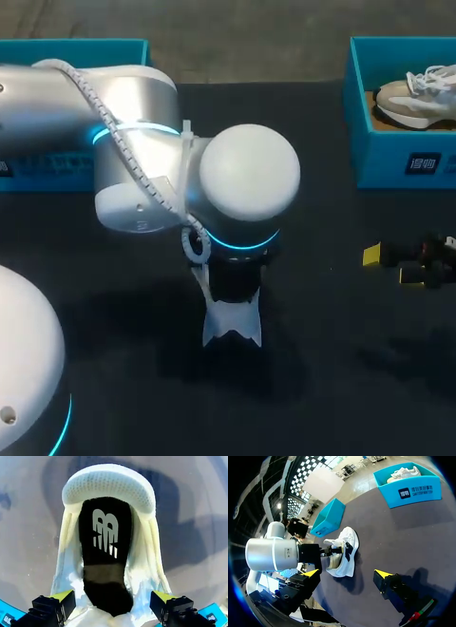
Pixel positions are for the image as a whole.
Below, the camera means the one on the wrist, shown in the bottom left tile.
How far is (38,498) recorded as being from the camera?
5.34 inches

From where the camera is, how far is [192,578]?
0.669 ft

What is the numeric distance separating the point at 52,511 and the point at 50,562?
0.091 metres

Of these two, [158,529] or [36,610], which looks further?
[158,529]

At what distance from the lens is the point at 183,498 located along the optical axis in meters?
0.149

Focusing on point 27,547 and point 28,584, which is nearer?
point 27,547

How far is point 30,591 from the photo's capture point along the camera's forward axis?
189 millimetres

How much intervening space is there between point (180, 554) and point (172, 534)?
0.161ft

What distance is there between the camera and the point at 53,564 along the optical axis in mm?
172

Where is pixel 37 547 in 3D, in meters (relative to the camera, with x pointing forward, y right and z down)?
(0.160, -0.138, 0.008)

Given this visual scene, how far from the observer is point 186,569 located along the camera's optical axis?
7.61 inches

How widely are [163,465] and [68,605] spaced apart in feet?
0.745

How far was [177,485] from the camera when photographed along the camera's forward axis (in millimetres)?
143

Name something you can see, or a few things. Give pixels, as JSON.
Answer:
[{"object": "shoe", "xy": [106, 481]}]

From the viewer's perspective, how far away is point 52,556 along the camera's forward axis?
16.7 centimetres

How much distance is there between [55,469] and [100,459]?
7.1cm

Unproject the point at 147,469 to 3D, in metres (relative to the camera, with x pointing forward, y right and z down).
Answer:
(0.134, 0.051, -0.114)

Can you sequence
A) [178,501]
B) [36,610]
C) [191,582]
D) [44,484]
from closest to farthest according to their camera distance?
[36,610] → [44,484] → [178,501] → [191,582]
